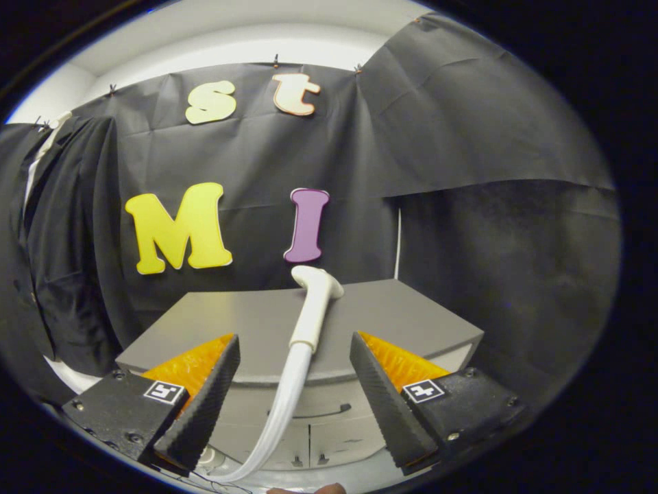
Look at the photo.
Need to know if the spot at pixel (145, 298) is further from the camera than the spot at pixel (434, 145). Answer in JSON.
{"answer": true}
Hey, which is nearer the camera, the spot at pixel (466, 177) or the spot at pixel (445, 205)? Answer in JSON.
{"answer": "spot at pixel (466, 177)"}
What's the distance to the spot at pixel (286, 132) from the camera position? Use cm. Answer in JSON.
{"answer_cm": 68.6}
